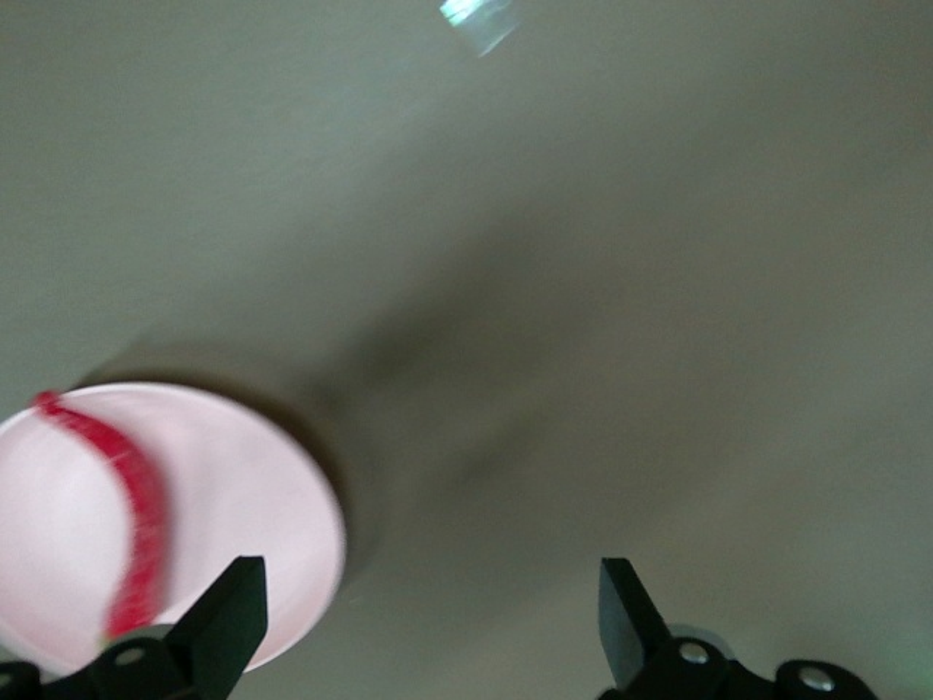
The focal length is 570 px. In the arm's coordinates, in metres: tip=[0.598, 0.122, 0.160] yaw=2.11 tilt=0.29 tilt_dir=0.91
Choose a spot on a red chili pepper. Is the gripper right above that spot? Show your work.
Red chili pepper: at (134, 608)
Where the gripper would land: (420, 364)
Error right in the image ~ -0.170 m
Error up in the image ~ -0.128 m
Image right, in the arm's axes = (cos(yaw), sin(yaw)) = (cos(2.11), sin(2.11)) = (-0.513, 0.858)
Image up, in the arm's axes = (-sin(yaw), cos(yaw)) = (-0.858, -0.513)
Move = error right * image right + error up * image up = -0.170 * (-0.513, 0.858) + (-0.128) * (-0.858, -0.513) = (0.197, -0.080) m
Target = tip + move = (0.598, 0.122) + (0.197, -0.080) = (0.795, 0.042) m
Distance to move = sqrt(0.197**2 + (-0.080)**2) = 0.213 m
Lined up (within 0.02 m)? 0.213 >= 0.02, so no
